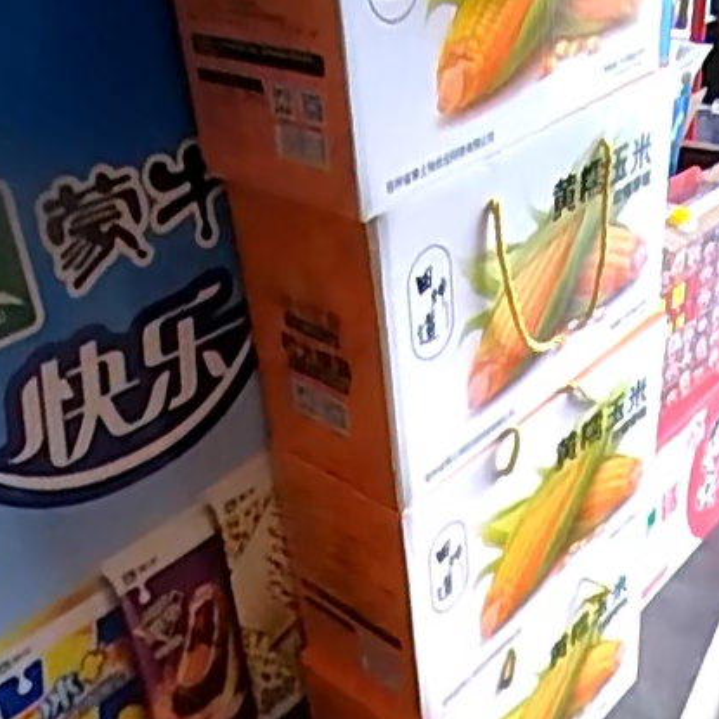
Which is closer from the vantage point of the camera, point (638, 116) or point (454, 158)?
point (454, 158)

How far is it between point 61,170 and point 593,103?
352mm

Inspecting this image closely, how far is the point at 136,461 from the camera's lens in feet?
2.254

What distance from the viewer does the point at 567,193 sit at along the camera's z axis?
696 millimetres

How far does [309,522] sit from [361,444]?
0.123 m

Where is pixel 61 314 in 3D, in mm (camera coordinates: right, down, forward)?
(-179, -27, 611)

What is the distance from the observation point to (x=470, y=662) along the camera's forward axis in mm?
797

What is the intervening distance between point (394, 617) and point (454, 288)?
0.258 metres

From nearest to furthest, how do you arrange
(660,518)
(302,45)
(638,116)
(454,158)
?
(302,45) < (454,158) < (638,116) < (660,518)

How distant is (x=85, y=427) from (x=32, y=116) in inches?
7.84

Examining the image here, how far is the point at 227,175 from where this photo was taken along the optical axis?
628mm

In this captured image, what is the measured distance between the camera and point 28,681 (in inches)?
26.63

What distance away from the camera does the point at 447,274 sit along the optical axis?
625mm

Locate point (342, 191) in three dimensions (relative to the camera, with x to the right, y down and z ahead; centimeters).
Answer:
(-1.0, -9.5, 56.3)

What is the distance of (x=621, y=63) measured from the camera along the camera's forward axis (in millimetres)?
679

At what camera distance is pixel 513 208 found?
0.648 metres

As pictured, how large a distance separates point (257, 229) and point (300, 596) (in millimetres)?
334

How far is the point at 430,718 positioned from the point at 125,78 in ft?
1.681

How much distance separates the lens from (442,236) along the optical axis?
1.990ft

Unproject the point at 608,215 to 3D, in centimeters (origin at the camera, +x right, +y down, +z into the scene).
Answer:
(18.7, -10.8, 74.0)

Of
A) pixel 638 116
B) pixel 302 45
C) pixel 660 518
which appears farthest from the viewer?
pixel 660 518

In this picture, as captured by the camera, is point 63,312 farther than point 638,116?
No
